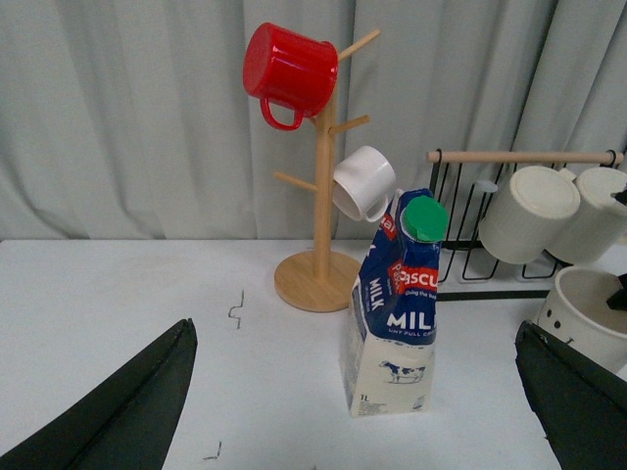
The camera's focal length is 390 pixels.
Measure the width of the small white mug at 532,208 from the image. 0.079 metres
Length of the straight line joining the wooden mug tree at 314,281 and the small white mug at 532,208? 0.271 metres
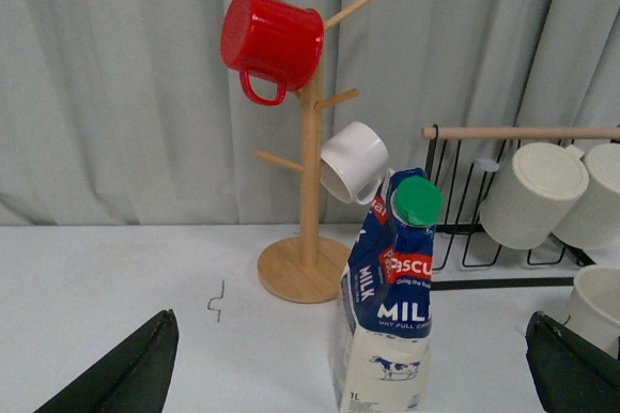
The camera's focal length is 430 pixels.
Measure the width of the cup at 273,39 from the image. 0.088 metres
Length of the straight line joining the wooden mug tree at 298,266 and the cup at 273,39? 0.271 metres
